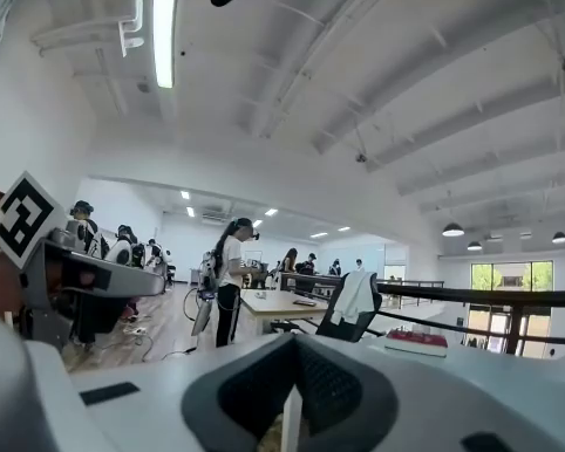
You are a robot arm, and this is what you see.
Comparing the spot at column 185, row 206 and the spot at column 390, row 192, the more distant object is the spot at column 185, row 206.
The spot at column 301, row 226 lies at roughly 18.6 ft from the camera.
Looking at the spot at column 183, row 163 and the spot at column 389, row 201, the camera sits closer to the spot at column 183, row 163.
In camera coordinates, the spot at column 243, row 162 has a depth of 10.3 ft.
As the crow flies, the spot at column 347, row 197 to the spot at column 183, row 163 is 11.1 ft.
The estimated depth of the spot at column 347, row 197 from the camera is 12.9 ft.
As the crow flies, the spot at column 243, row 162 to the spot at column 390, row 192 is 13.2 ft.
